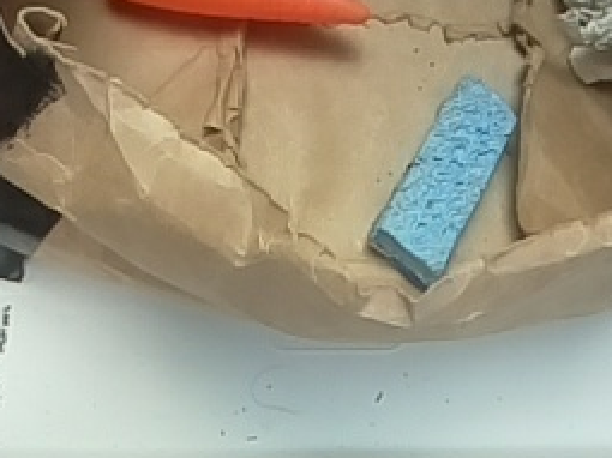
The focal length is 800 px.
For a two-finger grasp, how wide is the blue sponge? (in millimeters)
26
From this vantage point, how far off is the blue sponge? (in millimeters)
264
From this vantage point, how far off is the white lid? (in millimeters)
278
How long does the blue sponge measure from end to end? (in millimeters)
67
